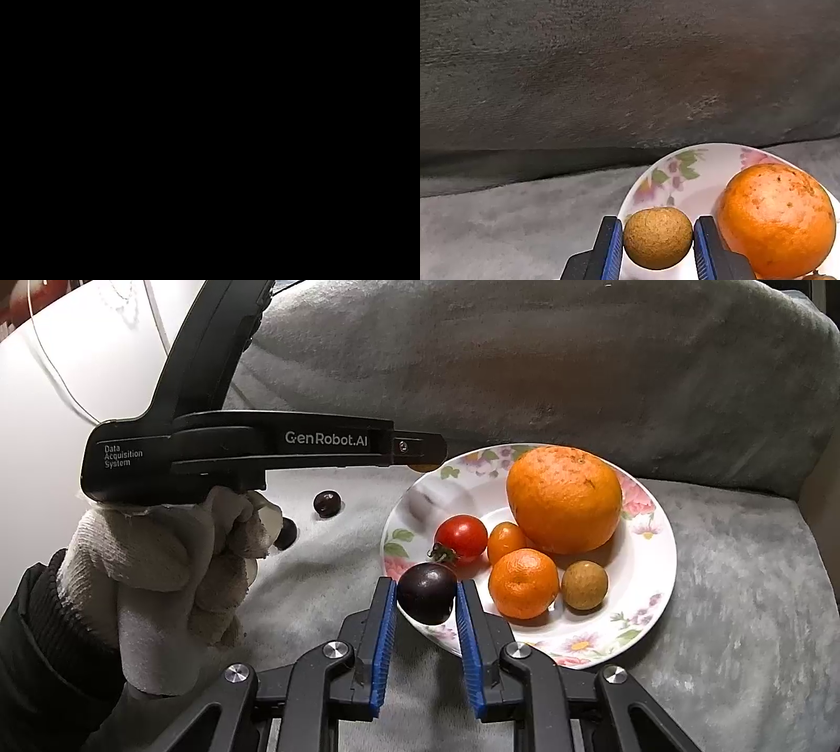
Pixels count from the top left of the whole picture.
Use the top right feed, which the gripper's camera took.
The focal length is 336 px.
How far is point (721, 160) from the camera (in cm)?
21.9
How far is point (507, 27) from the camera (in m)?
0.110
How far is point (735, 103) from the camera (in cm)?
22.2
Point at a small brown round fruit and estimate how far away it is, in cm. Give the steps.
Position in the image: (658, 239)
Edges: (658, 207), (658, 270)
Apparent size = 270 − 207 = 63 px
Physical size ≈ 2.4 cm
Depth = focal length × physical size / apparent size = 336 × 2.4 / 63 = 12.8 cm
